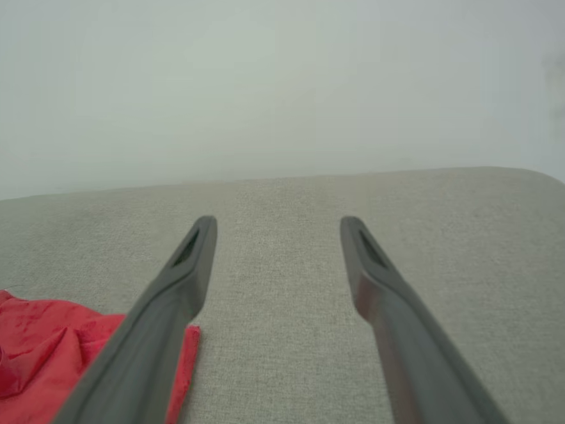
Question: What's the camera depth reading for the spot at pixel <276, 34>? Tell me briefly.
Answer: 0.54 m.

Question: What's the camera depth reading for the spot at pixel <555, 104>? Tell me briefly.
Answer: 0.57 m.

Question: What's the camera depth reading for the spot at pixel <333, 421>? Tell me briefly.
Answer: 0.22 m.

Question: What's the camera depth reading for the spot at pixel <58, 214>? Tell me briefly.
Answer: 0.50 m.

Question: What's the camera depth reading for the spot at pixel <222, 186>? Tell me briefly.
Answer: 0.52 m.

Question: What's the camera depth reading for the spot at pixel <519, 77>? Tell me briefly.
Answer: 0.55 m.

